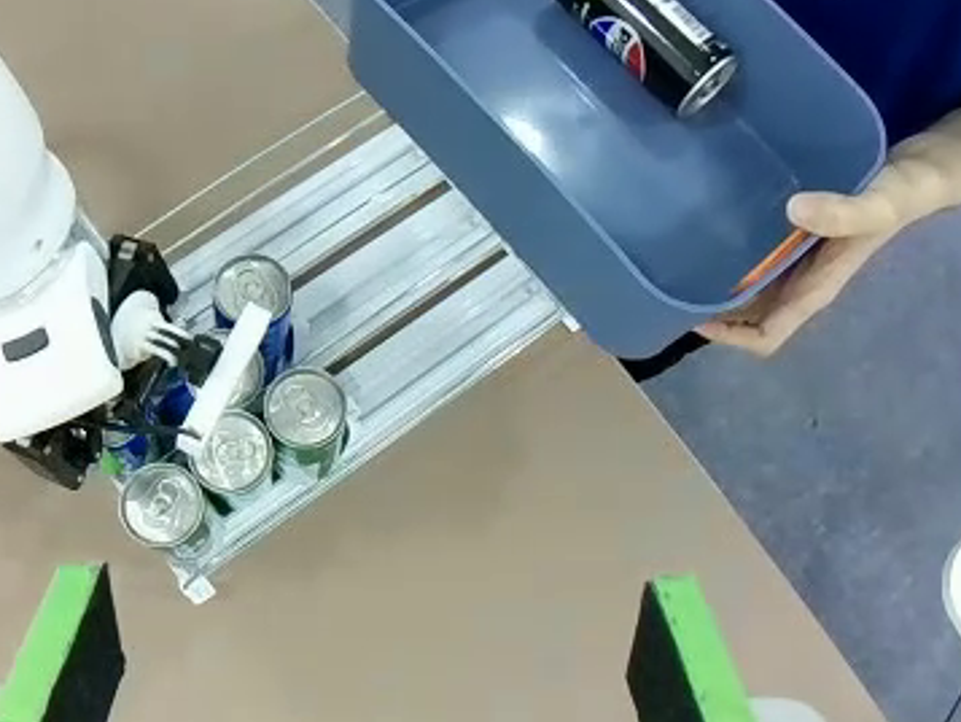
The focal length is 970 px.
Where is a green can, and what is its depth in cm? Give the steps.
Pixel: (302, 402)
Edges: (267, 424), (348, 424)
Apparent size = 348 - 267 = 81 px
Actual size ≈ 5.0 cm
Depth = focal length · actual size / apparent size = 970 · 5.0 / 81 = 59.9 cm
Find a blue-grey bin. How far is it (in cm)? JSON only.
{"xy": [644, 214], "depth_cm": 54.7}
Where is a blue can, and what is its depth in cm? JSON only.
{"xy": [248, 276], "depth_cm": 62.4}
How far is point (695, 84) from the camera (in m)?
0.531
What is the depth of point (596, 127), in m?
0.567
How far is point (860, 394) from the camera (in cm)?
172.0
